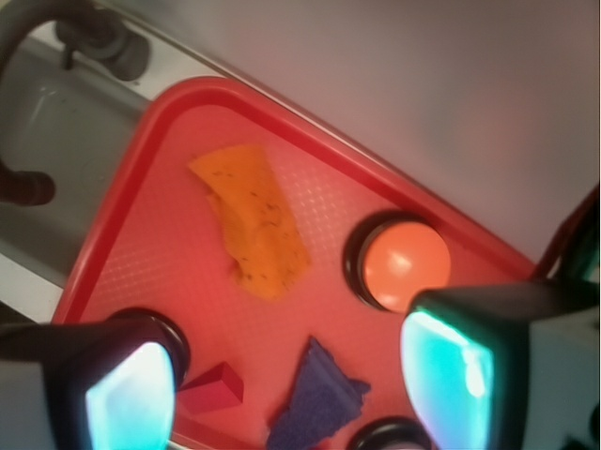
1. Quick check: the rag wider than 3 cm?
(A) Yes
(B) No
A
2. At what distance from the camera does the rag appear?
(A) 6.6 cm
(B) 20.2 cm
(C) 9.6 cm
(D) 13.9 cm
B
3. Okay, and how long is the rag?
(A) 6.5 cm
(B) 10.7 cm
B
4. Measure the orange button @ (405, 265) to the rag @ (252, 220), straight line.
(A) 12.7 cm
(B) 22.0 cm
A
